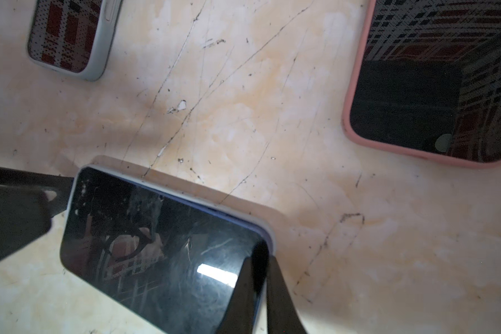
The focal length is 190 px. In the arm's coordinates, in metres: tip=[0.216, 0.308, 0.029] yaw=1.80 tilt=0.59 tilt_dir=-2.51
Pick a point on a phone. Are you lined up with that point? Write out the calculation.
Phone: pixel (433, 105)
Going straight down, the gripper lands at: (263, 253)
Offset right in the picture ~ 0.085 m
Offset up in the picture ~ 0.075 m
Picture right, in the arm's axes = (cos(yaw), sin(yaw)) = (cos(1.80), sin(1.80)) = (-0.227, 0.974)
Picture up, in the arm's axes = (-sin(yaw), cos(yaw)) = (-0.974, -0.227)
Move = offset right * picture right + offset up * picture up = 0.085 * (-0.227, 0.974) + 0.075 * (-0.974, -0.227) = (-0.092, 0.066) m
Target = tip + move = (0.216, 0.308) + (-0.092, 0.066) = (0.124, 0.374) m
Length of the move = sqrt((-0.092)**2 + 0.066**2) = 0.113 m
Lined up (within 0.02 m)? 0.113 >= 0.02, so no
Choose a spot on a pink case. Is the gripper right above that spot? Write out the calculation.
Pink case: pixel (356, 139)
Going straight down, the gripper lands at: (263, 253)
Offset right in the picture ~ 0.052 m
Offset up in the picture ~ 0.062 m
Picture right, in the arm's axes = (cos(yaw), sin(yaw)) = (cos(1.80), sin(1.80)) = (-0.227, 0.974)
Picture up, in the arm's axes = (-sin(yaw), cos(yaw)) = (-0.974, -0.227)
Move = offset right * picture right + offset up * picture up = 0.052 * (-0.227, 0.974) + 0.062 * (-0.974, -0.227) = (-0.072, 0.037) m
Target = tip + move = (0.216, 0.308) + (-0.072, 0.037) = (0.144, 0.345) m
Length of the move = sqrt((-0.072)**2 + 0.037**2) = 0.081 m
Lined up (within 0.02 m)? 0.081 >= 0.02, so no
